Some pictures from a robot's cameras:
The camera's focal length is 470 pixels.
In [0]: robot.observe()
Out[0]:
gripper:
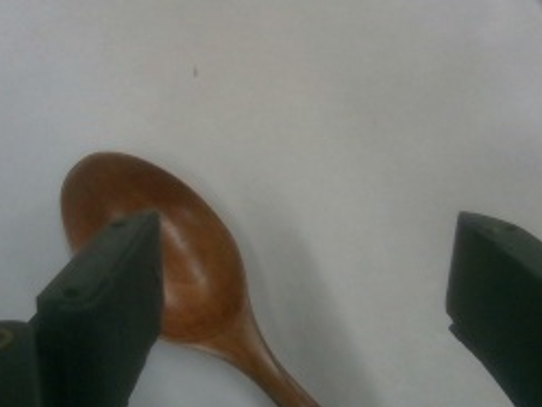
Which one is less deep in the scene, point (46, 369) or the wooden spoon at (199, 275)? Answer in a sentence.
For point (46, 369) versus the wooden spoon at (199, 275), closer to the camera is point (46, 369).
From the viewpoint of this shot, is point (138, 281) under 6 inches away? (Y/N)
Y.
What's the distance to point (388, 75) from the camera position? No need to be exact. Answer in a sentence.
The distance from the camera to point (388, 75) is 7 inches.
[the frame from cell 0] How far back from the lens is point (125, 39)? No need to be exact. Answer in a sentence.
Point (125, 39) appears at a camera distance of 7 inches.
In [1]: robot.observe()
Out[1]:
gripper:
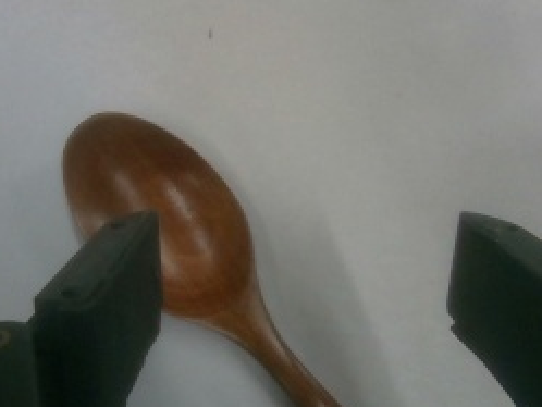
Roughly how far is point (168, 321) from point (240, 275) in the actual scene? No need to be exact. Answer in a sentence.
The actual distance between point (168, 321) and point (240, 275) is close to 1 inch.
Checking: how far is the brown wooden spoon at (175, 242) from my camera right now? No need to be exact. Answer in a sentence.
The brown wooden spoon at (175, 242) has a depth from the camera of 5 inches.
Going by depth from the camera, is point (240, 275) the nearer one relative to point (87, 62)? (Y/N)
Y.
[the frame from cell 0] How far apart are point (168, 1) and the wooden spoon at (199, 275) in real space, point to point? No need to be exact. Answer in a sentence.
In the real scene, point (168, 1) and the wooden spoon at (199, 275) are separated by 4 inches, point to point.
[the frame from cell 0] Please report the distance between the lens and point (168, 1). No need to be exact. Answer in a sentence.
Point (168, 1) lies at roughly 7 inches from the camera.
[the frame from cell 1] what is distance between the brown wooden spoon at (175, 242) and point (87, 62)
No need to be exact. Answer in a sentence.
distance from the brown wooden spoon at (175, 242) to point (87, 62) is roughly 3 inches
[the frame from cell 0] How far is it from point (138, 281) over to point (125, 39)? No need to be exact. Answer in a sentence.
The straight-line distance between point (138, 281) and point (125, 39) is 5 inches.
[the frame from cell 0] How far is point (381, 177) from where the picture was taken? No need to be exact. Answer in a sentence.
The distance from the camera to point (381, 177) is 7 inches.
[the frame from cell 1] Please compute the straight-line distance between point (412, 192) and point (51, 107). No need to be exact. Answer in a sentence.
Point (412, 192) and point (51, 107) sit about 5 inches from each other.
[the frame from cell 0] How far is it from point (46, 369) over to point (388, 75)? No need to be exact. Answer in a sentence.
The estimated distance from point (388, 75) to point (46, 369) is 6 inches.
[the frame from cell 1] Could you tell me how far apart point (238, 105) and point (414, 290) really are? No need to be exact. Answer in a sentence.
The estimated distance from point (414, 290) to point (238, 105) is 3 inches.
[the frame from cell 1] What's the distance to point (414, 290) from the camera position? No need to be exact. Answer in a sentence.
The camera depth at point (414, 290) is 6 inches.
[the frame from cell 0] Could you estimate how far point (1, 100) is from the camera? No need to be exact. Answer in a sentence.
Point (1, 100) lies at roughly 6 inches from the camera.
